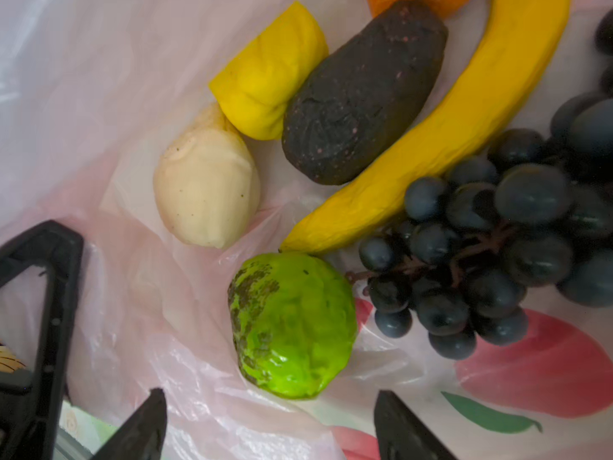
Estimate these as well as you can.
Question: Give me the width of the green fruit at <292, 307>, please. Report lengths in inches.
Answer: About 2.4 inches.

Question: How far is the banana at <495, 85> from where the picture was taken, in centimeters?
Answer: About 11.7 centimeters.

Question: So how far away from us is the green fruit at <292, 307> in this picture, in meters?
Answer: About 0.129 meters.

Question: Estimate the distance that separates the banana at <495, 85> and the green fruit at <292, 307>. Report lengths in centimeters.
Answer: About 12.1 centimeters.

